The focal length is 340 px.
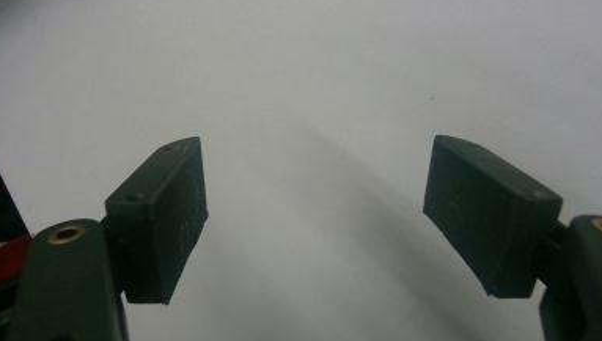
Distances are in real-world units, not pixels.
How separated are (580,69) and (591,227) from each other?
0.111m

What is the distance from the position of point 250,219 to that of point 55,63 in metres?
0.222

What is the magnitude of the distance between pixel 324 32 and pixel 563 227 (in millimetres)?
157

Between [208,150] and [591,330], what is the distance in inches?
6.35

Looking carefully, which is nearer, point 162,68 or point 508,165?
point 508,165

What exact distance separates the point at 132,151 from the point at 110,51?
10.0 cm

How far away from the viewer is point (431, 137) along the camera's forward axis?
150 millimetres

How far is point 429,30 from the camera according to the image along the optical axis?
17.4 cm

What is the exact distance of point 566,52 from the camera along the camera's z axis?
0.489ft

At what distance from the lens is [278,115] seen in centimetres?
17.7

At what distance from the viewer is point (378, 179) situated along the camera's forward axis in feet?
0.485

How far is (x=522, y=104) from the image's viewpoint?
145 mm

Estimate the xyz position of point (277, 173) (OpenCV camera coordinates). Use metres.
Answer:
(-0.011, 0.001, 0.163)

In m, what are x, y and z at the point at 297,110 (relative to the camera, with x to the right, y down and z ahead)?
(-0.002, -0.031, 0.175)

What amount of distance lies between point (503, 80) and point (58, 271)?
0.171 m

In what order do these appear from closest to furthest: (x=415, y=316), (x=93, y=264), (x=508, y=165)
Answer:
1. (x=93, y=264)
2. (x=508, y=165)
3. (x=415, y=316)

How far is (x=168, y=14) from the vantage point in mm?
243

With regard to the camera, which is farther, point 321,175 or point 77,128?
point 77,128

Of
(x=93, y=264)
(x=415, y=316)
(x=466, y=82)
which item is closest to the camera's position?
(x=93, y=264)

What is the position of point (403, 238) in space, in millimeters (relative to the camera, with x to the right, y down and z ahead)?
(40, 26, 135)

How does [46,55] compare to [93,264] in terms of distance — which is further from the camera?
[46,55]

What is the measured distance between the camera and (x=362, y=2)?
0.195m

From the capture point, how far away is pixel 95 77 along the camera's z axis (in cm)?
23.6
